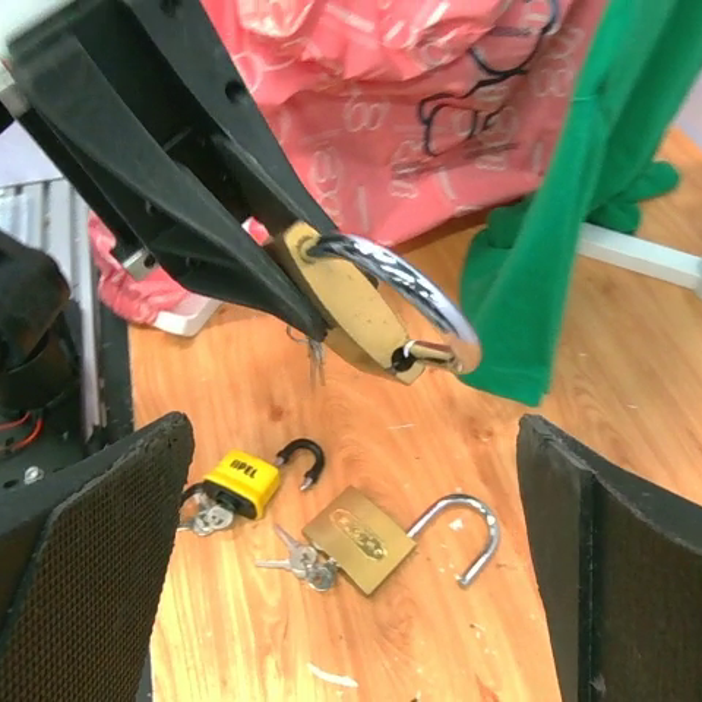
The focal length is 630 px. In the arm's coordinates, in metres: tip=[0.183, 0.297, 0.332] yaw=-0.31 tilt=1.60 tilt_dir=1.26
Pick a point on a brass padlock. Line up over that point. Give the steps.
Brass padlock: at (353, 533)
Going straight down, the gripper lands: below the image
Offset right in the image: about 0.000 m
Offset up in the image: about 0.117 m
Image right, in the arm's axes = (cos(yaw), sin(yaw)) = (cos(-0.31), sin(-0.31)) = (0.952, -0.305)
Image up, in the arm's axes = (-sin(yaw), cos(yaw)) = (0.305, 0.952)
Move = offset right * image right + offset up * image up = 0.000 * (0.952, -0.305) + 0.117 * (0.305, 0.952) = (0.036, 0.111) m
Target = tip + move = (0.183, 0.297) + (0.036, 0.111) = (0.219, 0.408) m
Distance to move = sqrt(0.036^2 + 0.111^2) = 0.117 m
Lined up before the move (within 0.02 m)? 0.117 >= 0.02, so no
